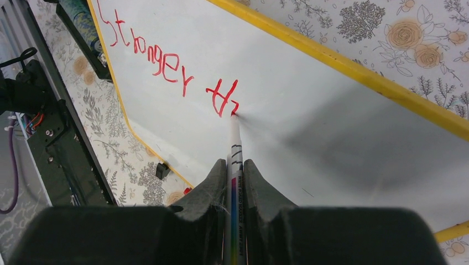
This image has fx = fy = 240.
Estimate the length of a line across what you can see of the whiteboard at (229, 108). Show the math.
True span ≈ 34.3 cm
Edge pixels: (102, 40), (449, 226)
Span in the image = √((449 - 102)² + (226 - 40)²) = 394 px
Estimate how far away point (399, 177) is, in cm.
12.8
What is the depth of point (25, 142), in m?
0.519
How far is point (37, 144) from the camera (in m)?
0.502
